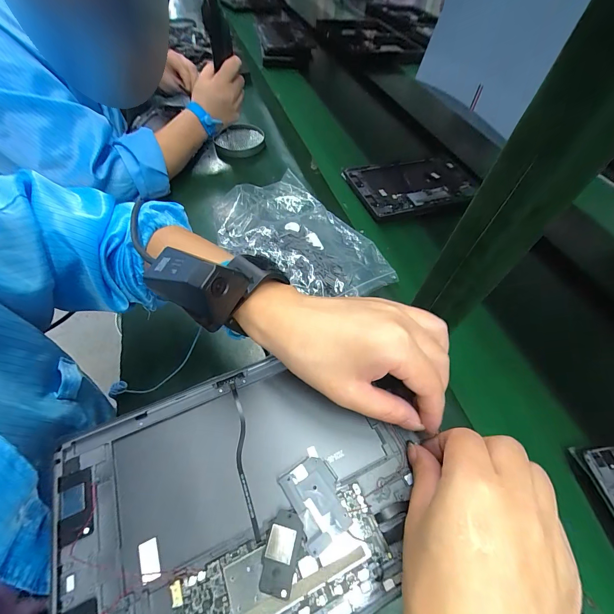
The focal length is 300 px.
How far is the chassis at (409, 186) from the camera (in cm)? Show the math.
Endpoints: (356, 195), (476, 182)
Real size ≈ 25.1 cm
Apparent size = √((476 − 356)² + (195 − 182)²) = 121 px
Distance = focal length × real size / apparent size = 300 × 25.1 / 121 = 62.2 cm
